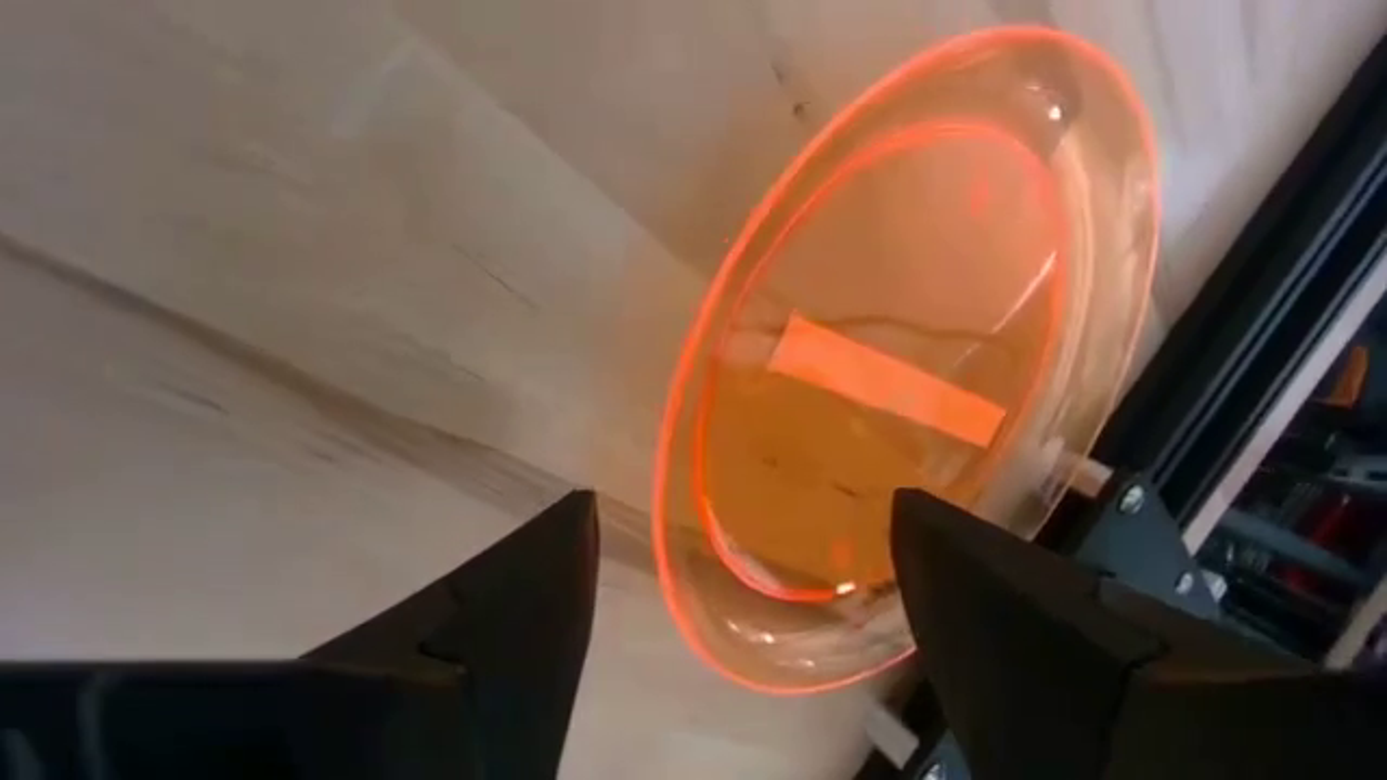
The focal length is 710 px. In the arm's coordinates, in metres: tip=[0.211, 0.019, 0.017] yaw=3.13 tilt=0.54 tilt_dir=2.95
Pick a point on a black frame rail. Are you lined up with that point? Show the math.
Black frame rail: pixel (1247, 323)
Spot straight below the gripper: (639, 411)
Offset right in the image ≈ 0.238 m
Offset up in the image ≈ -0.022 m (as if seen from straight overhead; perspective puts the point's pixel above the landing spot)
Image right, in the arm's axes = (cos(yaw), sin(yaw)) = (cos(3.13), sin(3.13)) = (-1.000, 0.012)
Image up, in the arm's axes = (-sin(yaw), cos(yaw)) = (-0.012, -1.000)
Move = offset right · image right + offset up · image up = 0.238 · (-1.000, 0.012) + (-0.022) · (-0.012, -1.000) = (-0.238, 0.025) m
Goal = tip + move = (0.211, 0.019) + (-0.238, 0.025) = (-0.027, 0.044) m
Distance to move = √((-0.238)² + 0.025²) = 0.239 m
Lined up (within 0.02 m)? 0.239 ≥ 0.02, so no
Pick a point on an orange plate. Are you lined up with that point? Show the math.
Orange plate: pixel (900, 349)
Spot straight below the gripper: (639, 411)
Offset right in the image ≈ 0.071 m
Offset up in the image ≈ -0.002 m
Image right, in the arm's axes = (cos(yaw), sin(yaw)) = (cos(3.13), sin(3.13)) = (-1.000, 0.012)
Image up, in the arm's axes = (-sin(yaw), cos(yaw)) = (-0.012, -1.000)
Move = offset right · image right + offset up · image up = 0.071 · (-1.000, 0.012) + (-0.002) · (-0.012, -1.000) = (-0.071, 0.003) m
Goal = tip + move = (0.211, 0.019) + (-0.071, 0.003) = (0.140, 0.022) m
Distance to move = √((-0.071)² + 0.003²) = 0.071 m
Lined up (within 0.02 m)? 0.071 ≥ 0.02, so no
